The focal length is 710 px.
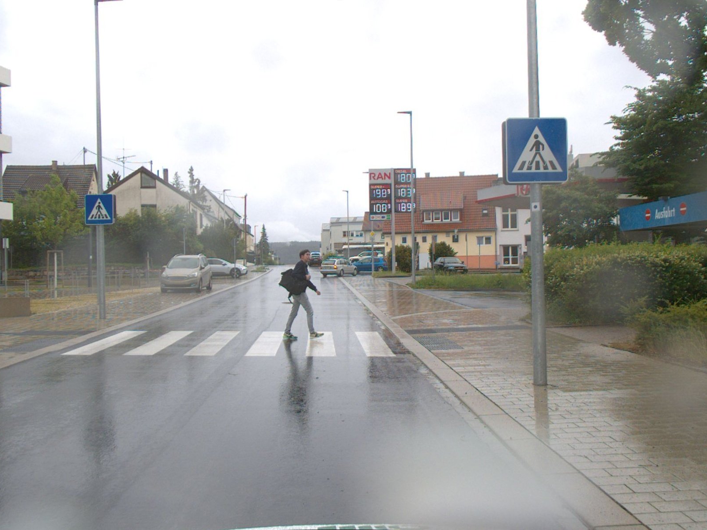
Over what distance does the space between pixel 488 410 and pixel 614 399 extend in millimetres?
1423

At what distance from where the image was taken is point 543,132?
863cm

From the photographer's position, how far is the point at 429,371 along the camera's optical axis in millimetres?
9918

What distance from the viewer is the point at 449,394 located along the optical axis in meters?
8.44

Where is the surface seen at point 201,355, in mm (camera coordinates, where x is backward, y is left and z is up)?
(-11809, 2524, -1429)

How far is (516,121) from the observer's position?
8602 mm

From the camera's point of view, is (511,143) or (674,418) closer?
(674,418)

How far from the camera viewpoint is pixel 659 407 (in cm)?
712

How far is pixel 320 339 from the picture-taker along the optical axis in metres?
13.9

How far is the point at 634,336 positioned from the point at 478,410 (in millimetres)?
5414

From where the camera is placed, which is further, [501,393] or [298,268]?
[298,268]

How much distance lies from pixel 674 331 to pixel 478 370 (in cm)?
362

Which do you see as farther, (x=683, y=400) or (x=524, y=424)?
(x=683, y=400)

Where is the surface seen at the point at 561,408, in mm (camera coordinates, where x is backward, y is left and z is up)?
(-8003, -2312, -1521)

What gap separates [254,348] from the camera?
41.3 feet

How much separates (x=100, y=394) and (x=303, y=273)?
760 cm

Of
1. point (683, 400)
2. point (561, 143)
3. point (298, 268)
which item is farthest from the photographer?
point (298, 268)

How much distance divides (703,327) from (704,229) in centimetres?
2557

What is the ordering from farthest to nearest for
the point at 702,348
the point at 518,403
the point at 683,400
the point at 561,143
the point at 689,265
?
1. the point at 689,265
2. the point at 702,348
3. the point at 561,143
4. the point at 518,403
5. the point at 683,400

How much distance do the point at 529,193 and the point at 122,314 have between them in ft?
99.0

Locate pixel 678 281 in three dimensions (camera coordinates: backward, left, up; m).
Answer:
(-15.46, -6.97, -0.34)

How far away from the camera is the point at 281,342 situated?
13.6 metres

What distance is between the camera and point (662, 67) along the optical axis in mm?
8237
